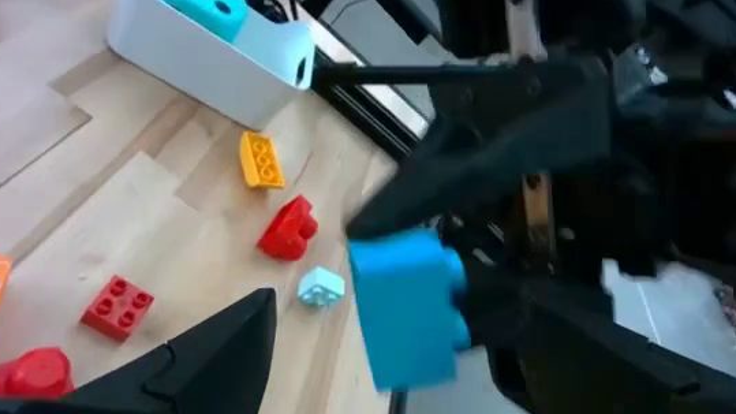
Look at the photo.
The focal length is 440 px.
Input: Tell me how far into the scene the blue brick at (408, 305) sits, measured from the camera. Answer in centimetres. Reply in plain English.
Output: It's about 9.7 centimetres away.
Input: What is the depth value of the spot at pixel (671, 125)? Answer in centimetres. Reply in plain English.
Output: Close to 14.0 centimetres.
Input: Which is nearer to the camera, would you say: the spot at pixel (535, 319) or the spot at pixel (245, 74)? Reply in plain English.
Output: It's the spot at pixel (535, 319).
